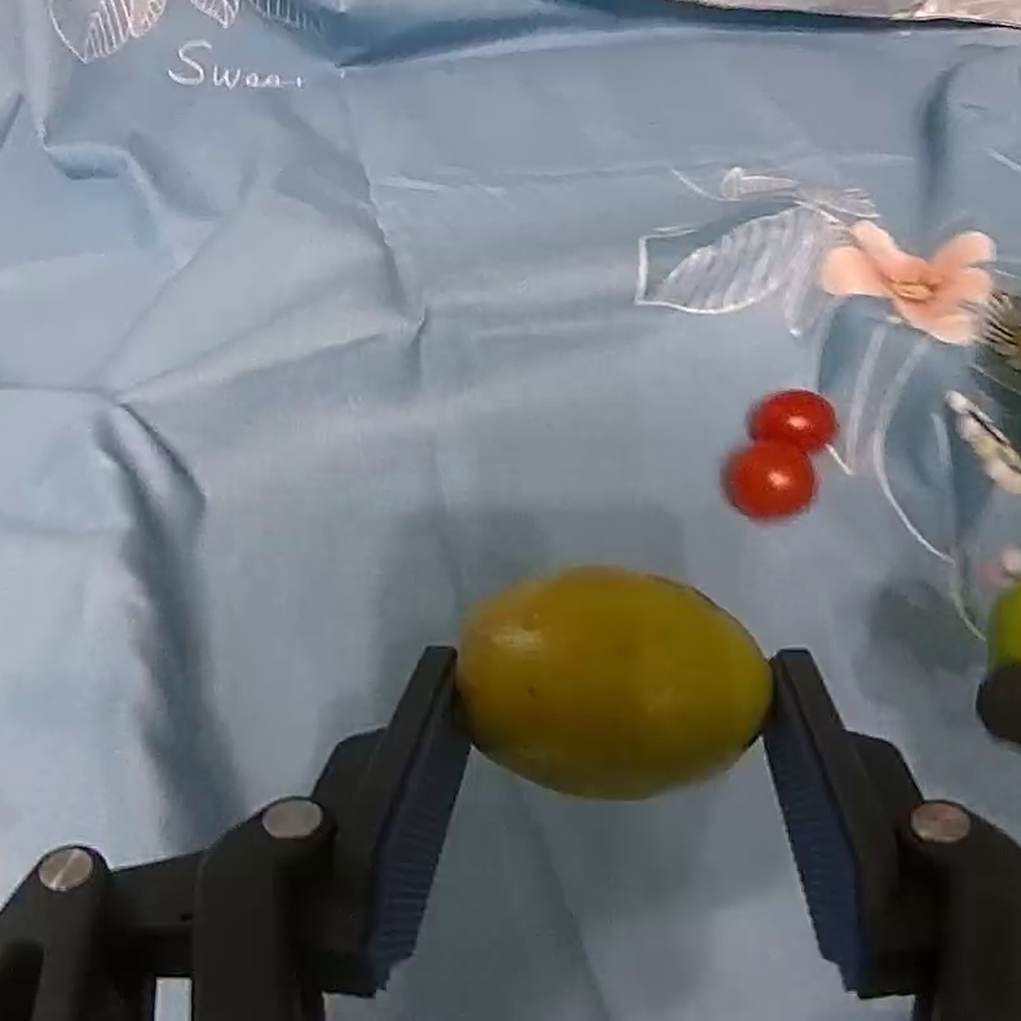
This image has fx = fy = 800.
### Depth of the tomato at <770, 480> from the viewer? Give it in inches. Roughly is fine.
10 in

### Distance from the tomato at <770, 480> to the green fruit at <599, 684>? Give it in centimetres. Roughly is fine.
17 cm

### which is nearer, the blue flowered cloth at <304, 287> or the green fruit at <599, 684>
the green fruit

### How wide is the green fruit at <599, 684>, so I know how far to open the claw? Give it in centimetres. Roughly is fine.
4 cm

